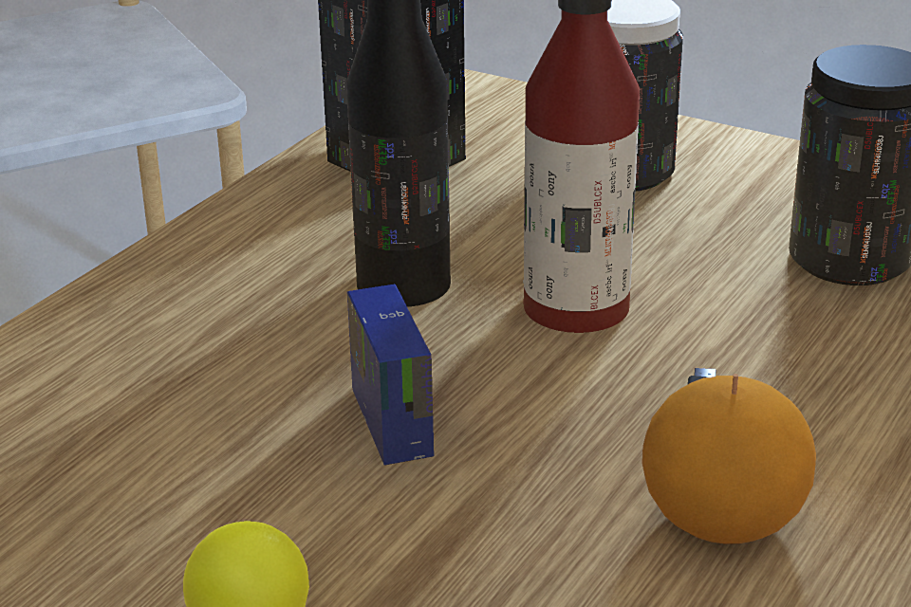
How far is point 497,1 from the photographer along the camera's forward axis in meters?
3.516

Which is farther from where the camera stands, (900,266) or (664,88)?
(664,88)

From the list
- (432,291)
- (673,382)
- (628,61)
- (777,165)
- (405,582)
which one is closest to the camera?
(405,582)

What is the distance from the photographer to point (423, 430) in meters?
0.846

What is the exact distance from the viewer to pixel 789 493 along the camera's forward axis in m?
0.754

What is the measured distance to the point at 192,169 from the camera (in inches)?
110.05

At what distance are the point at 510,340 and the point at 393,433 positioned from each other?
5.57 inches

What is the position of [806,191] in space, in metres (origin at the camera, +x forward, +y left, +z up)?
(0.997, -0.219, 0.070)

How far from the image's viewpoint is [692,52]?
3.237 m

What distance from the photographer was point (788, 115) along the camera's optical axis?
9.712 ft

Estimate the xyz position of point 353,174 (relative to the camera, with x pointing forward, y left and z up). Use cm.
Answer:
(96.9, 6.2, 7.8)

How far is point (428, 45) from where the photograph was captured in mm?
932

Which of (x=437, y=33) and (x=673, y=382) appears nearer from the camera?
(x=673, y=382)

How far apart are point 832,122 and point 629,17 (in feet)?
0.592

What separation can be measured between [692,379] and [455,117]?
1.104 ft

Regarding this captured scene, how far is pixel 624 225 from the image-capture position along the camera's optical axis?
942 millimetres

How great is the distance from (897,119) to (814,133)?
5.1cm

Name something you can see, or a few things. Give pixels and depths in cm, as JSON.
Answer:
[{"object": "jar", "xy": [855, 167], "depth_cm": 96.4}, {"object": "box", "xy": [391, 374], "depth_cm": 82.3}]
